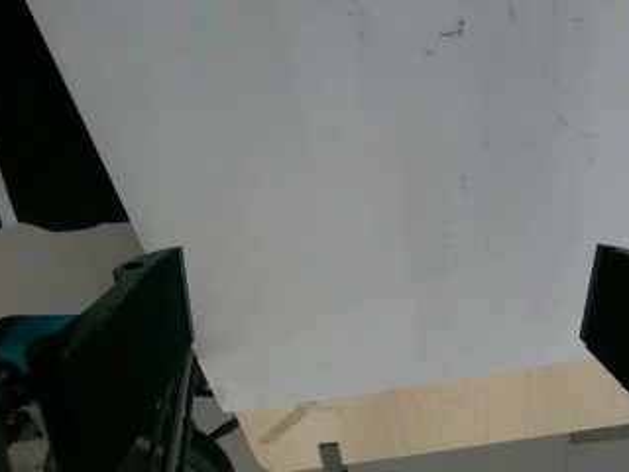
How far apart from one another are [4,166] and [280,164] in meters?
0.275

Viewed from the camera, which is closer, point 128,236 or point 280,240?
point 280,240

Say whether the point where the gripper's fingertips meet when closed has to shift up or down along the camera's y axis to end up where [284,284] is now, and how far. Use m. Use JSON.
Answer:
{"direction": "down", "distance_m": 0.031}

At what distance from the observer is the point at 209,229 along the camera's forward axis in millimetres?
317

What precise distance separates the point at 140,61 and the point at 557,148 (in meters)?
0.275

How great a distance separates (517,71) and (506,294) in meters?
0.170

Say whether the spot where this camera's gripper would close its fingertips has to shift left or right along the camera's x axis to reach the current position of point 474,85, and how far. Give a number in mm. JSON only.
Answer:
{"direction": "right", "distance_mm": 86}

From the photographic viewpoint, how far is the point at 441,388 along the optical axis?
0.415 m

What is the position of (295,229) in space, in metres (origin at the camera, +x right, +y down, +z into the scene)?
(-0.013, -0.005, 0.315)

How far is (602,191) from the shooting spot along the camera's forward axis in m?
0.292

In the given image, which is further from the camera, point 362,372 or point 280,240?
point 362,372

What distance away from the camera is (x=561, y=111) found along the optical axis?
0.883ft

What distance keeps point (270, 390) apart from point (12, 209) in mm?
305

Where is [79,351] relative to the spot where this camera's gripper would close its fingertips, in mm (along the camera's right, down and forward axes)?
(-48, 10, -51)

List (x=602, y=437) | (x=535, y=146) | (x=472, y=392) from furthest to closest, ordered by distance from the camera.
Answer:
(x=602, y=437)
(x=472, y=392)
(x=535, y=146)

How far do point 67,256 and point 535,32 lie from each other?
1178 millimetres

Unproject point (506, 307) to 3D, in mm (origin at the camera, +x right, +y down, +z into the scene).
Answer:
(157, 59, 340)

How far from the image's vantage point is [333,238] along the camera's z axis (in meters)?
0.317

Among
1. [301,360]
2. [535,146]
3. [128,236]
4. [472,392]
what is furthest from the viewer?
[128,236]

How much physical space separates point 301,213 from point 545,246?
0.186 m

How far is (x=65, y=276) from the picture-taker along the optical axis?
115.7cm

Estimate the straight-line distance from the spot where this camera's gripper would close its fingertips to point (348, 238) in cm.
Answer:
20.6

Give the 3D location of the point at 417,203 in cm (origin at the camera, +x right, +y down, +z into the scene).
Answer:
(7.4, -2.3, 30.2)

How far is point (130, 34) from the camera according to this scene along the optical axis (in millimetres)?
259

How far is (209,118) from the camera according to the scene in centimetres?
27.9

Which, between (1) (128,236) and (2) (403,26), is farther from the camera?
(1) (128,236)

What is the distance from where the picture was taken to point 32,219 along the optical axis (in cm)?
44.4
